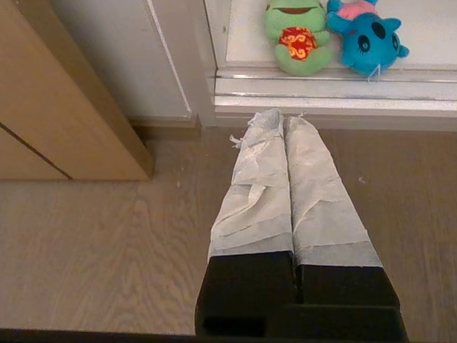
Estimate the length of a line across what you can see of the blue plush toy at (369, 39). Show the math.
Actual size ≈ 14.4 cm
Opposite edges: (355, 1), (382, 71)
Size in the image = sqrt((382 - 355)^2 + (71 - 1)^2) = 75 px
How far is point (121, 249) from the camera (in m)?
0.688
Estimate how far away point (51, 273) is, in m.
0.671
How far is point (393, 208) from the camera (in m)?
0.706
